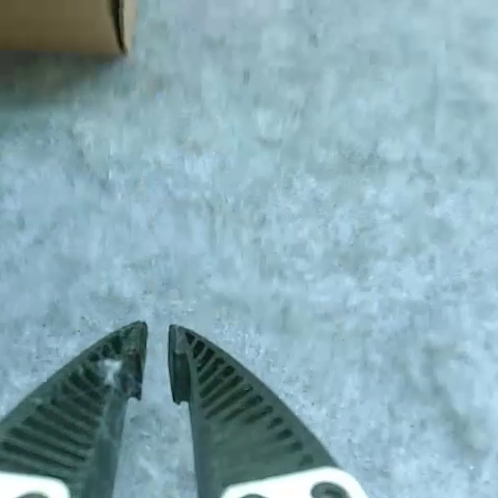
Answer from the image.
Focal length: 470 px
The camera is 14 cm above the floor.
